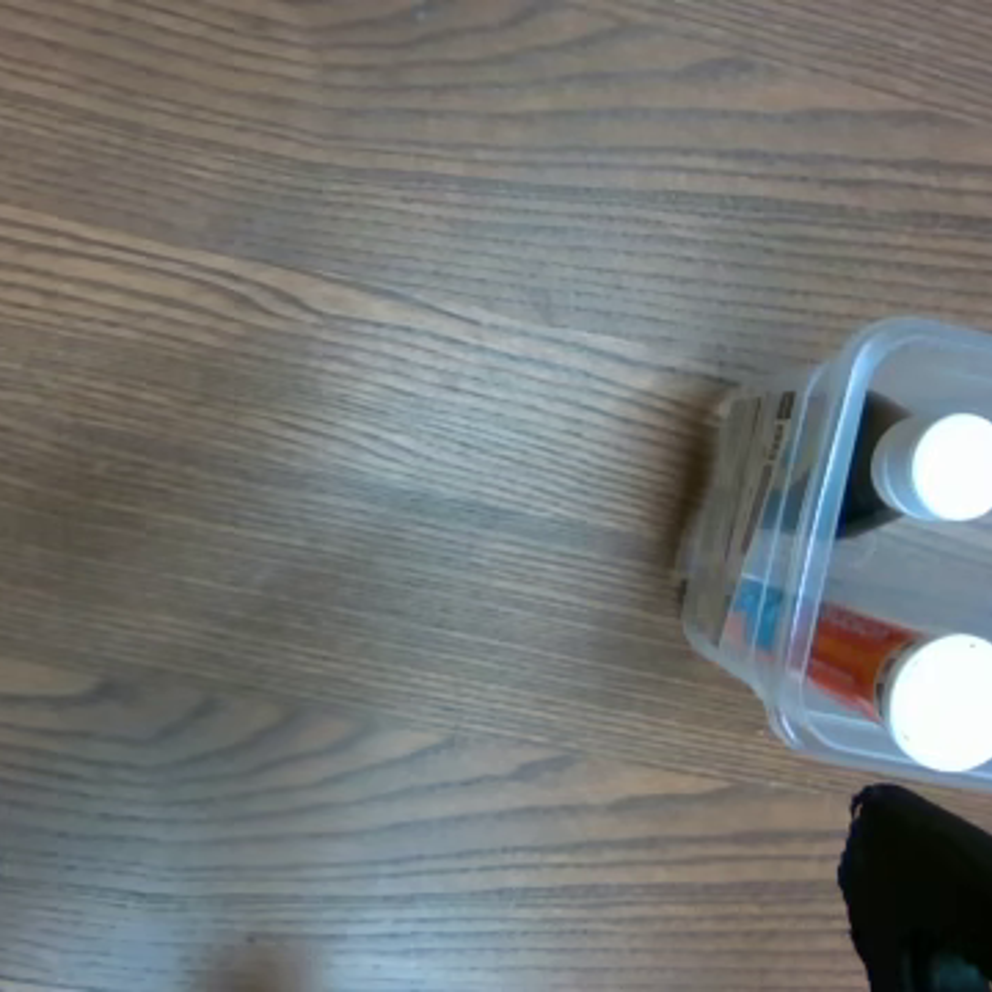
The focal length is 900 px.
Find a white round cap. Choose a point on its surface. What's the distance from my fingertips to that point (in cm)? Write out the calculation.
Where the fingertips would meet: pixel (405, 815), depth ≈ 9.5 cm
White round cap: pixel (952, 690), depth ≈ 21.8 cm
Ahead = object depth − fingertip depth = 21.8 − 9.5 = 12.3 cm
Right of the fingertips ≈ 13.3 cm
Down from the fingertips ≈ 1.3 cm
Total distance = √(ahead² + right² + down²) = √(12.3² + 13.3² + 1.3²) = 18.2 cm
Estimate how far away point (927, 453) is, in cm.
24.0
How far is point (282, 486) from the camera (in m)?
0.333
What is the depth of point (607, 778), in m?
0.356
